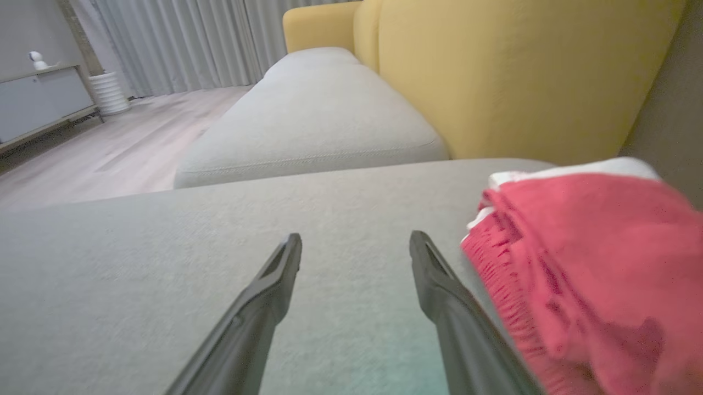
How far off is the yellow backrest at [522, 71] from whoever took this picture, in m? 0.405 m, roughly.
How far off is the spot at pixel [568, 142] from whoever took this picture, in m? 0.462 m, roughly.
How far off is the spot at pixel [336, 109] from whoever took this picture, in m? 0.606 m, roughly.
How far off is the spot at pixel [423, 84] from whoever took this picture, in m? 0.700 m, roughly.
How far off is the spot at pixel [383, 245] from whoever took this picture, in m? 0.218 m, roughly.
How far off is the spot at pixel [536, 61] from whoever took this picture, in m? 0.392 m, roughly.
